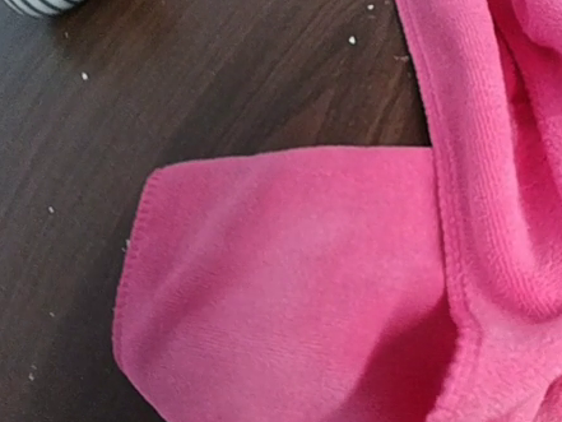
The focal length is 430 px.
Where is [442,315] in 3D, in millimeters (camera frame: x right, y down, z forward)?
(49, 31, 120)

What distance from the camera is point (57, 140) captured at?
21.4 cm

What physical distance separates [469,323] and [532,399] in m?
0.031

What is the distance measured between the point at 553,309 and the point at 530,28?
0.098 metres

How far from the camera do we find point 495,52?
5.11 inches

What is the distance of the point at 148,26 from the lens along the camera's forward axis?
8.66 inches

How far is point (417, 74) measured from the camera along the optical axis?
0.531 ft

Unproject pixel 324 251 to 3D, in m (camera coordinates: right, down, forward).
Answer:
(0.014, 0.013, 0.140)

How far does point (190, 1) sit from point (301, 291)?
0.172 metres

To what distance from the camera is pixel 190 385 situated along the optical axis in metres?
0.142

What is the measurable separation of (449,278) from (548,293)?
32 mm

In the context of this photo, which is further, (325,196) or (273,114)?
(273,114)

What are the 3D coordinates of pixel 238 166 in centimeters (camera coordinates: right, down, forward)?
(-1.6, -1.7, 16.7)

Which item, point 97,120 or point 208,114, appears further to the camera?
point 97,120

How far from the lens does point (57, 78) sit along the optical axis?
23.3 cm

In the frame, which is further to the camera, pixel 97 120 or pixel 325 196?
pixel 97 120

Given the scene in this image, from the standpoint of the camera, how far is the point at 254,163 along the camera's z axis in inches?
6.46

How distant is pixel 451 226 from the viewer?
0.128 meters

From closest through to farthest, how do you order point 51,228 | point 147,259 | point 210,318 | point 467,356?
point 467,356, point 210,318, point 147,259, point 51,228

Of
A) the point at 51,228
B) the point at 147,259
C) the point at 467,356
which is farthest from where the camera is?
the point at 51,228

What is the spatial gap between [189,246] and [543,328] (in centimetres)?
12.4

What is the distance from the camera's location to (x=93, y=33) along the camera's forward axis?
0.236 metres

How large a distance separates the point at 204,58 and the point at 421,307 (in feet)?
0.494
